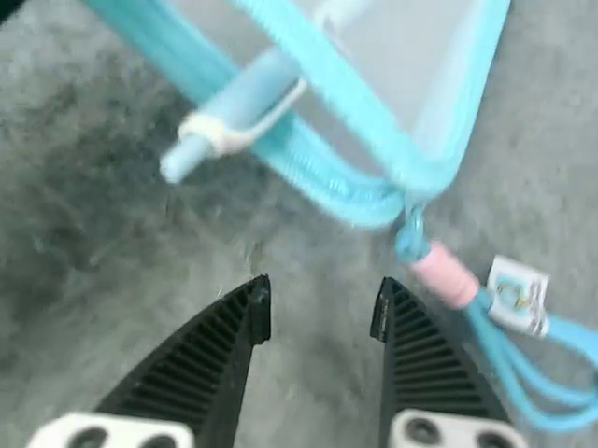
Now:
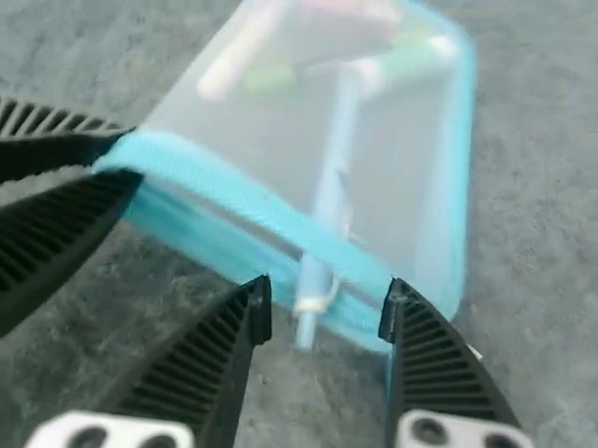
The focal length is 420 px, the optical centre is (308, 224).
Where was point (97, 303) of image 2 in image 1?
[88, 211]
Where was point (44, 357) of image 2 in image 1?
[27, 269]
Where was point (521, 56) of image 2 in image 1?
out of view
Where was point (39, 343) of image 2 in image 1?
[21, 254]
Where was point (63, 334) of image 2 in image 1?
[47, 245]
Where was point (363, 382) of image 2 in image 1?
hidden
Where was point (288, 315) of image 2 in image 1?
[307, 231]
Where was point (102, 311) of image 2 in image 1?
[93, 219]
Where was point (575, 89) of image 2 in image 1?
out of view
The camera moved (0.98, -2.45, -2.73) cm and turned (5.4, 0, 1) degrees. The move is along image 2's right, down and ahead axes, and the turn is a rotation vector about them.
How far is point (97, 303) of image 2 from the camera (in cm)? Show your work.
Same point in image 1: (88, 211)
Lens distortion: small
With the camera's turn undone = (88, 211) rotated by (-5.4, 0, -1) degrees = (88, 254)
Shift in y = 254 - 303 = -49 px
Pixels from centre = 254 - 224 = 30 px
Depth = (focal length * move down - pixels from centre * move ahead) / shift = (420 * (-2.45) - 30 * (-2.73)) / (-49) = (-1029 - (-81.9)) / (-49) = -947.1 / (-49) = 19.3 cm
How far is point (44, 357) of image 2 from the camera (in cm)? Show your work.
Same point in image 1: (27, 269)
Lens distortion: small
With the camera's turn undone = (27, 269) rotated by (-5.4, 0, -1) degrees = (24, 315)
Shift in y = 315 - 357 = -42 px
Pixels from centre = 315 - 224 = 91 px
Depth = (focal length * move down - pixels from centre * move ahead) / shift = (420 * (-2.45) - 91 * (-2.73)) / (-42) = (-1029 - (-248.43)) / (-42) = -780.57 / (-42) = 18.6 cm
